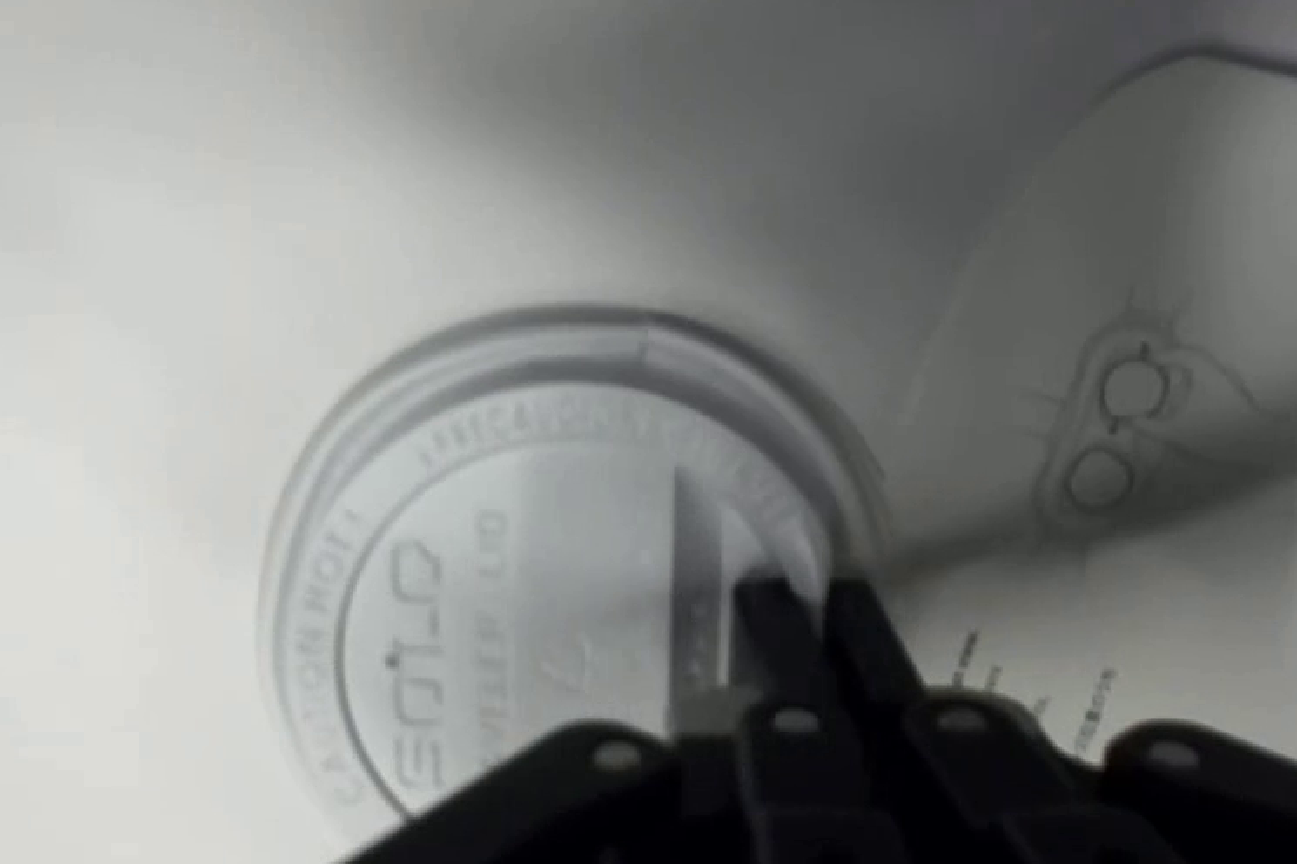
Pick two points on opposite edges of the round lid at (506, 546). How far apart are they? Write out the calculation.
Real size: about 8.7 cm
Endpoints: (263, 635), (841, 425)
Size in the image = sqrt((841 - 263)^2 + (635 - 425)^2) = 615 px
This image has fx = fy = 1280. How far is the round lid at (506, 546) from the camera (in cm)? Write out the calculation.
Depth = focal length * real size / size in the image = 1280 * 8.7 / 615 = 18.1 cm
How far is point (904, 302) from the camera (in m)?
0.169
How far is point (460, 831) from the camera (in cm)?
10.9
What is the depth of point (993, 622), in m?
0.178
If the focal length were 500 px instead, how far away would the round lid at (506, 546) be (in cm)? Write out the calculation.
Depth = focal length * real size / size in the image = 500 * 8.7 / 615 = 7.1 cm
